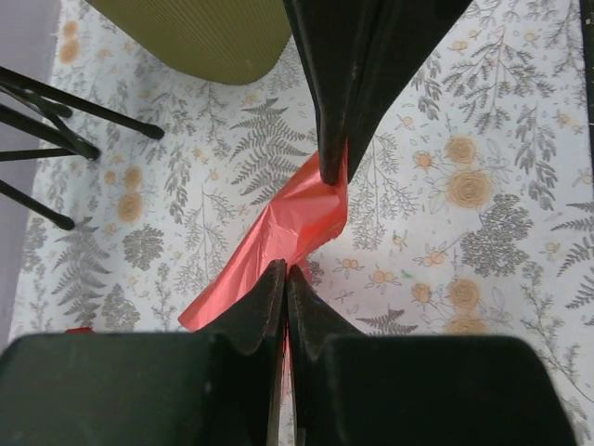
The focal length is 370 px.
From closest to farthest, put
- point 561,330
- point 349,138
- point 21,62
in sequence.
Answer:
point 349,138 < point 561,330 < point 21,62

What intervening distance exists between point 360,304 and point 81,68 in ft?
1.764

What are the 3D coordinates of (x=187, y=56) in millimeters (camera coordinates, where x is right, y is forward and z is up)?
(-118, 418, 197)

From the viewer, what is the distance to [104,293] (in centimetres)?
47.3

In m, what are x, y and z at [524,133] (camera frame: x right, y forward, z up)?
(0.237, 0.363, 0.094)

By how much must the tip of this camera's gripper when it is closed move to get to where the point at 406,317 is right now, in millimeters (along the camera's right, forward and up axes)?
(119, 218, -74)

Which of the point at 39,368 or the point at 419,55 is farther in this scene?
the point at 419,55

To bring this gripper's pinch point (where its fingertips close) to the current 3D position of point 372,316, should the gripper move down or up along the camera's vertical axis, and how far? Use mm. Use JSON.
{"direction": "down", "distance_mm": 75}

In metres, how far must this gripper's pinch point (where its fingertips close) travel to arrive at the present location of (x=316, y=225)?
0.023

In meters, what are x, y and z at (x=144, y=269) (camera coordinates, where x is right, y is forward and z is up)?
(-0.185, 0.462, -0.055)

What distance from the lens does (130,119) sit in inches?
17.52

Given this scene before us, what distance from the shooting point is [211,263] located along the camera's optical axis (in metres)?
0.437

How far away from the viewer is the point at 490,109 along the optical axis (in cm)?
37.6

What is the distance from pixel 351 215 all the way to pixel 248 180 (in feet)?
0.432

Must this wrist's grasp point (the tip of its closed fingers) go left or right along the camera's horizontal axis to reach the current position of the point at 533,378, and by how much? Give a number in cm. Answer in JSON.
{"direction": "right", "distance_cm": 2.3}

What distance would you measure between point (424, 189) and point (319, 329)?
0.336 m

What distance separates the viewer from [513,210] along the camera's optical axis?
0.355 metres

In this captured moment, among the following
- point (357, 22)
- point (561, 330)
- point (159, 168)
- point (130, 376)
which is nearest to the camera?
point (130, 376)

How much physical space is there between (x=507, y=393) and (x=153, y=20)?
0.417 m

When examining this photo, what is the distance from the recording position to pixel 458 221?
1.206 feet

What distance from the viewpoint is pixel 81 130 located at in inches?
20.88

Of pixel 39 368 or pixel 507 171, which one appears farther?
pixel 507 171

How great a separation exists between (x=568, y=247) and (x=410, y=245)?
5.58 inches

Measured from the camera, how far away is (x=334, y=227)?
0.495ft

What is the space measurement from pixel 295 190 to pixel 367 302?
0.252m

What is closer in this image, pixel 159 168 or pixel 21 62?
pixel 159 168

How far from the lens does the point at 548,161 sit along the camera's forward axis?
0.353 metres
